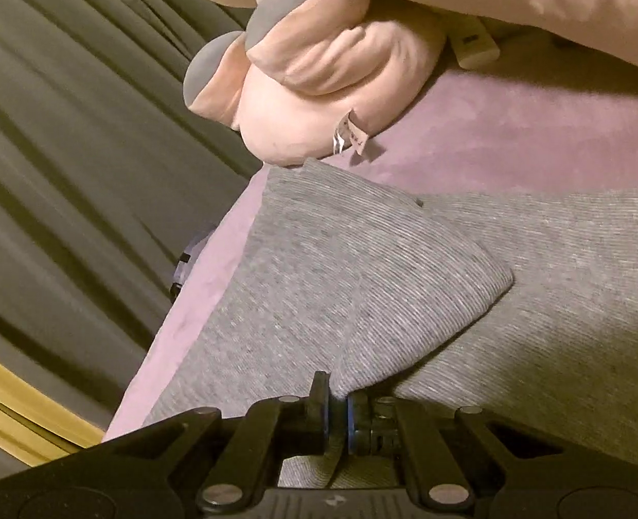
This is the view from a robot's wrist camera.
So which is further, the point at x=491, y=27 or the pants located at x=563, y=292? The point at x=491, y=27
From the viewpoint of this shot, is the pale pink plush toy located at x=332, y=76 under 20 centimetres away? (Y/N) N
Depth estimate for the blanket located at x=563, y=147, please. 15.9 centimetres
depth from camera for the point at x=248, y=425 8.0 centimetres
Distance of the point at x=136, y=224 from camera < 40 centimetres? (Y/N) N
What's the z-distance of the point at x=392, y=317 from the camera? 13.9 centimetres
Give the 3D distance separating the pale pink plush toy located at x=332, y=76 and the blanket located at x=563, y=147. 16.2 centimetres
